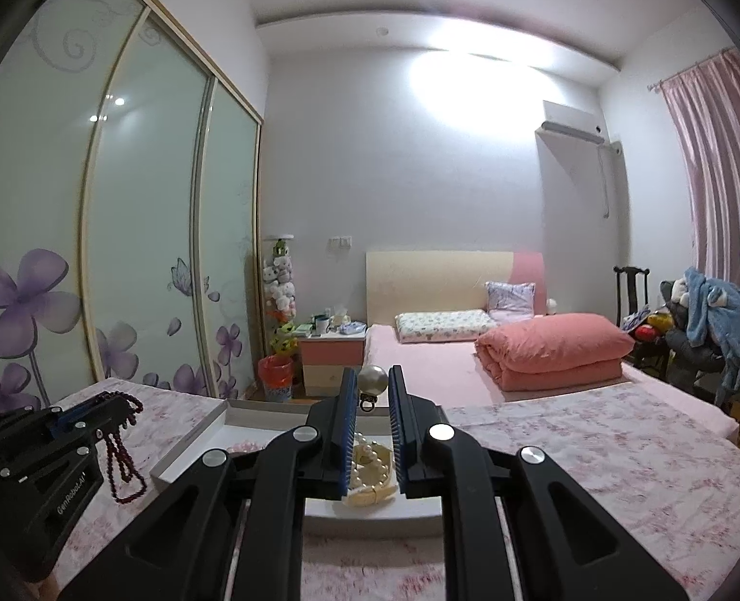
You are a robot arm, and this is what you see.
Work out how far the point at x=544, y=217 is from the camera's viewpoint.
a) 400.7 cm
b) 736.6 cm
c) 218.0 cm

c

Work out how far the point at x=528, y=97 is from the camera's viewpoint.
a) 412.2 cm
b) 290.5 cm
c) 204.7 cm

c

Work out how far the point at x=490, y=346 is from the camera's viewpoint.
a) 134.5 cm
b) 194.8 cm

a

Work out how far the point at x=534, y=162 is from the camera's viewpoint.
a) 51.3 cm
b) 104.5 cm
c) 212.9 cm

c

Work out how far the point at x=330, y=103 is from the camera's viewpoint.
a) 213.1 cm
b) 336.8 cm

a

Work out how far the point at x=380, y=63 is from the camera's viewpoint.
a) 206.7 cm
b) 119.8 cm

a

